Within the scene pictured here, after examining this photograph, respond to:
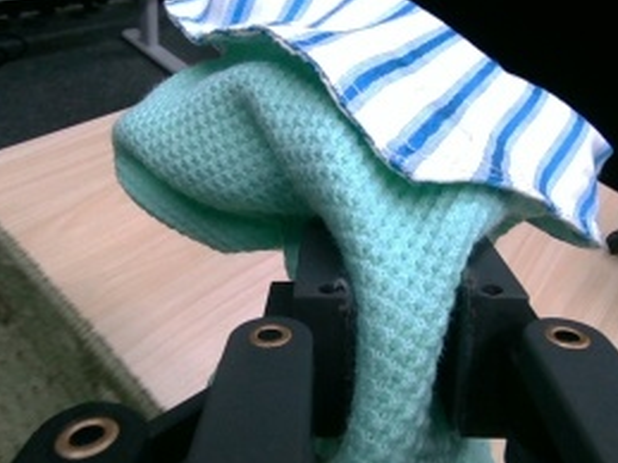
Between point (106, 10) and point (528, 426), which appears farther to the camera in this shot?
point (106, 10)

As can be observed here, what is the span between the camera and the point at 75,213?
0.42 m

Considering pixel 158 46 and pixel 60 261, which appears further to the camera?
pixel 158 46

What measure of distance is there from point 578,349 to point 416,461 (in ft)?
0.10

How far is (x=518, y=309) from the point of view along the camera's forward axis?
0.08 metres

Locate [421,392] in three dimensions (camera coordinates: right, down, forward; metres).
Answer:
(0.017, 0.025, 0.078)

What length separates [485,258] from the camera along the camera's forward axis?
8.8 centimetres

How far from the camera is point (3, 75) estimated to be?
5.619ft

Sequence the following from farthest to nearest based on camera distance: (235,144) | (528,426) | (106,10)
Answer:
(106,10) > (235,144) > (528,426)

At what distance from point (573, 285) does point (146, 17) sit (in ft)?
5.93

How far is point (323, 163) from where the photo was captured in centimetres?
8.7

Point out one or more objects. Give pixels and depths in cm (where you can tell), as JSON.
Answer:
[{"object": "striped cloth", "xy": [409, 65]}, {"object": "mint cloth", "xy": [335, 173], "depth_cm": 8.6}]

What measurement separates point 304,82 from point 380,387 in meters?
0.05

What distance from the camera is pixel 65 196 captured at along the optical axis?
43.2 cm

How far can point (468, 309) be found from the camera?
0.252 ft

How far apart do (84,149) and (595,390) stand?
48.8 cm

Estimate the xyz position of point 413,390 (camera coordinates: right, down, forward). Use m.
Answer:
(0.016, 0.024, 0.078)

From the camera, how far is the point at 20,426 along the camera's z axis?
0.960 ft
